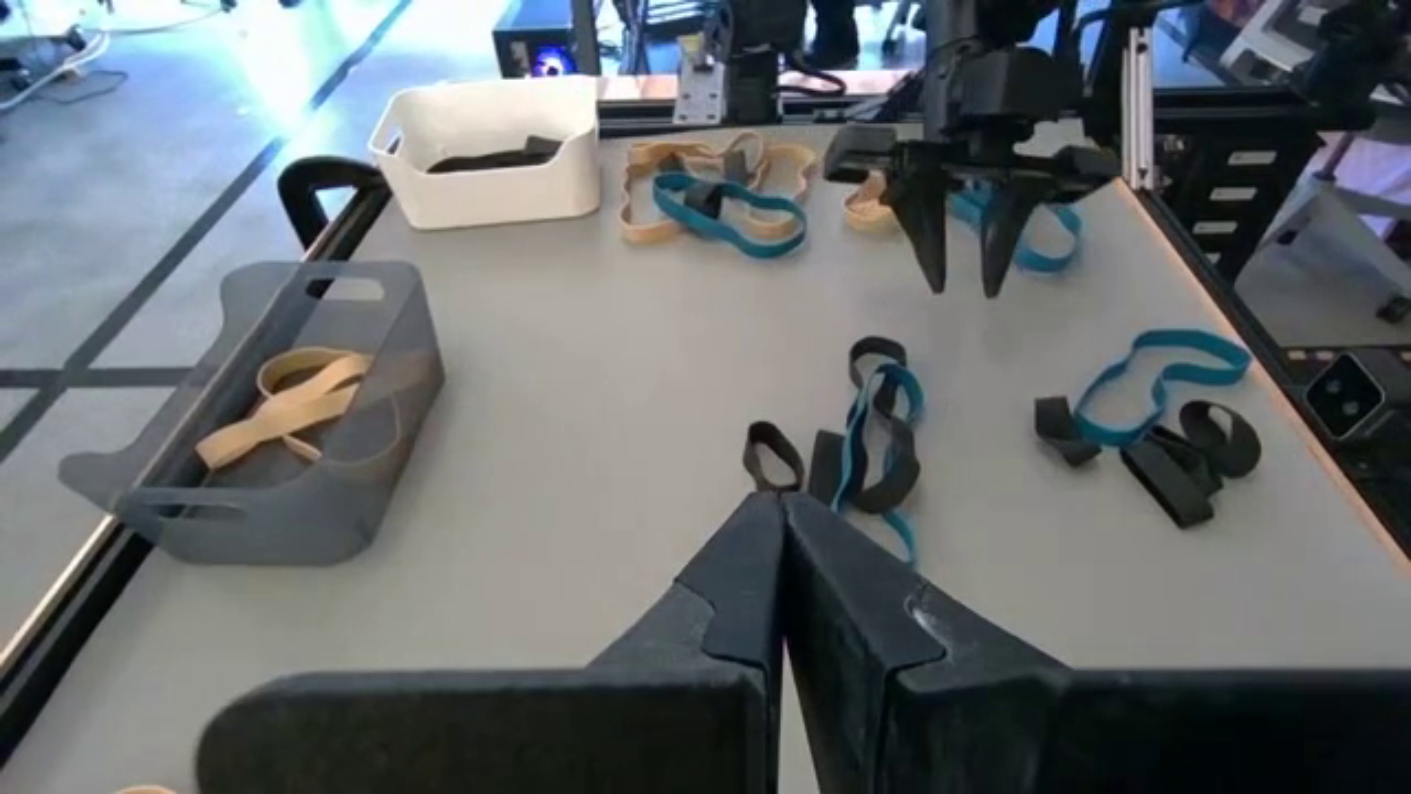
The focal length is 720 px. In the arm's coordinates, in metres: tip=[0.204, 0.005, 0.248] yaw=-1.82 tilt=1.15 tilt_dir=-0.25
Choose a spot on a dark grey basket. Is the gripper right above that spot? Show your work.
Dark grey basket: at (276, 510)
Going straight down, the gripper lands: below the picture
Gap right in the picture ~ -0.238 m
Gap up in the picture ~ 0.159 m
Picture right, in the arm's axes = (cos(yaw), sin(yaw)) = (cos(-1.82), sin(-1.82)) = (-0.247, -0.969)
Picture up, in the arm's axes = (-sin(yaw), cos(yaw)) = (0.969, -0.247)
Move = gap right * picture right + gap up * picture up = -0.238 * (-0.247, -0.969) + 0.159 * (0.969, -0.247) = (0.213, 0.191) m
Goal = tip + move = (0.204, 0.005) + (0.213, 0.191) = (0.417, 0.196) m
Distance to move = sqrt(0.213**2 + 0.191**2) = 0.286 m
Lined up (within 0.02 m)? 0.286 >= 0.02, so no
